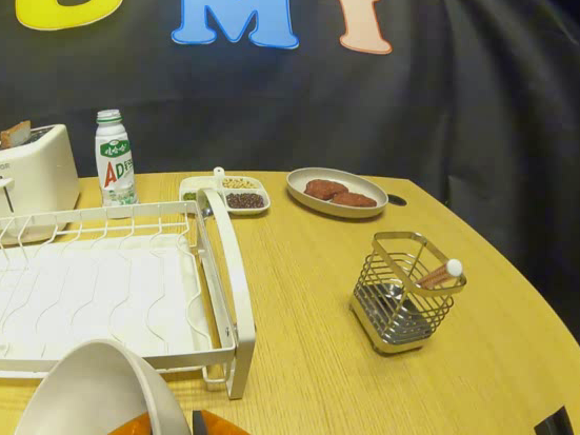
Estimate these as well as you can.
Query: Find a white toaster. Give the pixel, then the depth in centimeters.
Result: <24, 177>, 35.2 centimeters
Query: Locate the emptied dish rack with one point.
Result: <48, 292>
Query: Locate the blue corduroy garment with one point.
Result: No blue corduroy garment in this image
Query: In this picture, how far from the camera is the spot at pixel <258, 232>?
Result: 52.5 centimeters
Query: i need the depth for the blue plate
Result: Blue plate not found
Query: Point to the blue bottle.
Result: Can't see any blue bottle
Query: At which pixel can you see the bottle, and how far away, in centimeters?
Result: <115, 158>, 44.2 centimeters
